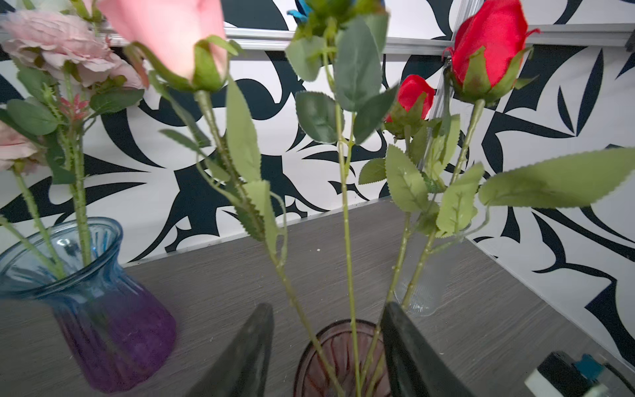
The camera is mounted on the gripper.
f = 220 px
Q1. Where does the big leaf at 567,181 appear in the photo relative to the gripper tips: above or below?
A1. Above.

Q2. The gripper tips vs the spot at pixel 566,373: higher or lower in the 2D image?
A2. Higher.

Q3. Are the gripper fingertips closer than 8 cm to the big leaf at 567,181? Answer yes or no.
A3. No.

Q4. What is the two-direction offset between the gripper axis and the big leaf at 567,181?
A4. 13.3 cm to the right / 3.8 cm up.

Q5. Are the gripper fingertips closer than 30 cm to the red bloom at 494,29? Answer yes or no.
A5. Yes.

